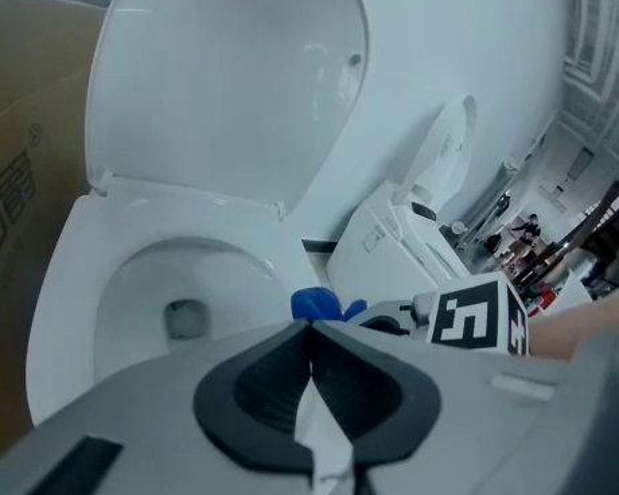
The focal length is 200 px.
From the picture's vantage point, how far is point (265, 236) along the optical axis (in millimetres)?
337

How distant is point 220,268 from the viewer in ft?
1.25

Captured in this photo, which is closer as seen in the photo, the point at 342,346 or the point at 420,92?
the point at 342,346

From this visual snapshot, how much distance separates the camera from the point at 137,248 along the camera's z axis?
0.20 metres

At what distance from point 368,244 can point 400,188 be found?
250 mm

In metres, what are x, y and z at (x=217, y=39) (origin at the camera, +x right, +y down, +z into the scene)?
(-0.108, -0.240, 0.151)

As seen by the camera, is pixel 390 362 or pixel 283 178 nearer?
pixel 390 362

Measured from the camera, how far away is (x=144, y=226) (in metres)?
0.22

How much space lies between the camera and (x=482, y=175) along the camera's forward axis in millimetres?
1323

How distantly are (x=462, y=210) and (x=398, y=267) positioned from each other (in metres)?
1.52

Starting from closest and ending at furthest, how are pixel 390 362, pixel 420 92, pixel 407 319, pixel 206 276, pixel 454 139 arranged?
pixel 390 362
pixel 407 319
pixel 206 276
pixel 420 92
pixel 454 139

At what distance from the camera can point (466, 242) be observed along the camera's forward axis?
1.72m

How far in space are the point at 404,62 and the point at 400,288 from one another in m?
0.78

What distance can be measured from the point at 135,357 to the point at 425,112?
1098 millimetres

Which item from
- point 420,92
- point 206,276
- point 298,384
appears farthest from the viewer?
point 420,92

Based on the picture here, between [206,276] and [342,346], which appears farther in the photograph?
[206,276]

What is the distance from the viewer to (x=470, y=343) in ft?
0.36

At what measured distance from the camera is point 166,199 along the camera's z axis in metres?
0.25

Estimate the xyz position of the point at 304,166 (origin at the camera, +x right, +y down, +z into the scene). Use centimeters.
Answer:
(-0.8, -14.5, 34.2)

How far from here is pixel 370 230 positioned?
79.4 centimetres

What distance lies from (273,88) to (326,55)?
9.3 centimetres

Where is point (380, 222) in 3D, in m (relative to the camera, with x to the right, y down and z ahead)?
(0.272, -0.092, 0.757)

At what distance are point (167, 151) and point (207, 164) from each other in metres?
0.06
